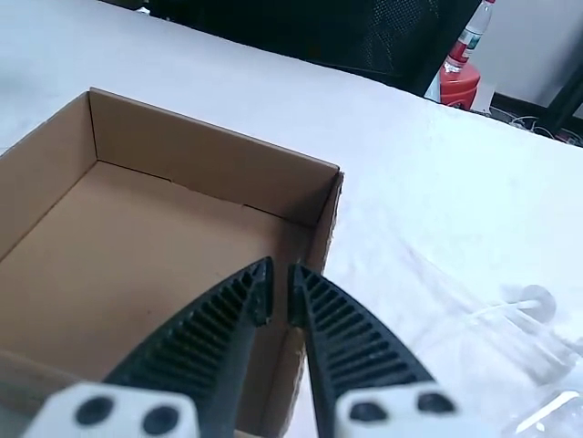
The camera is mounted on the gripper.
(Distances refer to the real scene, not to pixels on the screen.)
- Measure the spot at pixel <388, 273> to the spot at pixel <332, 19>, straight line. Tell me briefly.
- 326 millimetres or so.
- Measure the spot at pixel <402, 136> to the spot at pixel <225, 221>, straight line. Tell me briefly.
- 224 millimetres or so.
- Measure the spot at pixel <447, 298> to the spot at pixel <144, 56>, straight line. Tell me briefly.
- 370 millimetres or so.
- In this picture, how far from the camera is the spot at pixel <332, 19>? Tell me briefly.
- About 478 millimetres from the camera.
- Find the distance between the spot at pixel <225, 221> and the camera. Tell me briefly.
- It's about 267 millimetres away.
- Which is at a greater distance from the camera, the spot at pixel <447, 298> or the spot at pixel <144, 56>? Tell me briefly.
- Farther: the spot at pixel <144, 56>
